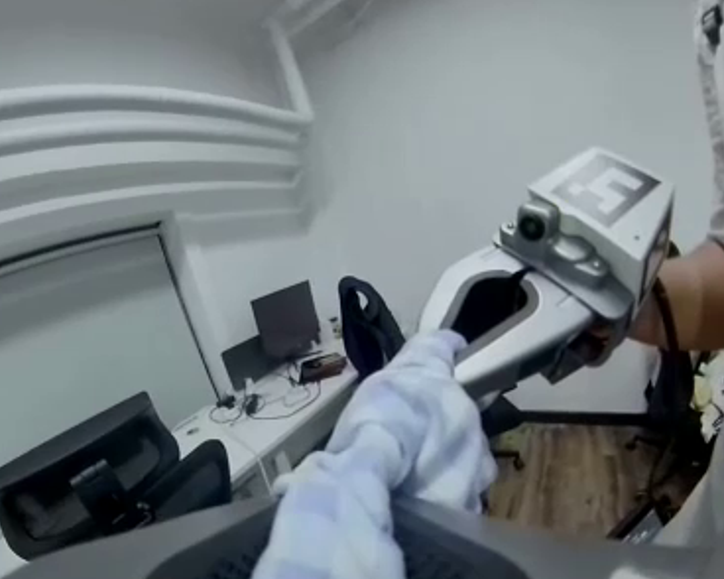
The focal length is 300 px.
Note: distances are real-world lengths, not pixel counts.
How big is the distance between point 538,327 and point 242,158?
1760 mm

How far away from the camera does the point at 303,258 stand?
79.43 inches

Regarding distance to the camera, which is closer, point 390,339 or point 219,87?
point 390,339

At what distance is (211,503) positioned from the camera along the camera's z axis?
41.8cm

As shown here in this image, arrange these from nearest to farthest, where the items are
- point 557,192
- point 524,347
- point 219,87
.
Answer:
point 524,347 → point 557,192 → point 219,87

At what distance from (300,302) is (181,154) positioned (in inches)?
38.97

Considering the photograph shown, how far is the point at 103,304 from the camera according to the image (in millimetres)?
1076

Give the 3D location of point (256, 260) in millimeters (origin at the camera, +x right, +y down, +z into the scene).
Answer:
(-607, -181, 1680)

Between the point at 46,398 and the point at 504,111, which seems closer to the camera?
the point at 46,398

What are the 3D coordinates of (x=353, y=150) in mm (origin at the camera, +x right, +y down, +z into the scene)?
(-41, -856, 1815)

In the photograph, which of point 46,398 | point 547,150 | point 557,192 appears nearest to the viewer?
point 557,192

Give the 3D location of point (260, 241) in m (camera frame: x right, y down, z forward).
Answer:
(-0.595, -0.303, 1.728)

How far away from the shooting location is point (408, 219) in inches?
69.20

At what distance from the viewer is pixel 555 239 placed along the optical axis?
0.601ft

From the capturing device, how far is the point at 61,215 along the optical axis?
849 millimetres

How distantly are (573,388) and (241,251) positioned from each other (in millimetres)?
2029

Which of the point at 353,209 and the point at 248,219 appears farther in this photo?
the point at 353,209

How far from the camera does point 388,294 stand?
1918 millimetres

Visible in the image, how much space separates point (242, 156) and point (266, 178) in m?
0.272

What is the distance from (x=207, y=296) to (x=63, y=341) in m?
0.709

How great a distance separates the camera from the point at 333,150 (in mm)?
1871

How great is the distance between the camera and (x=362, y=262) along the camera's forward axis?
195.2cm

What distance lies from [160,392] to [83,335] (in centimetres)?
47.2
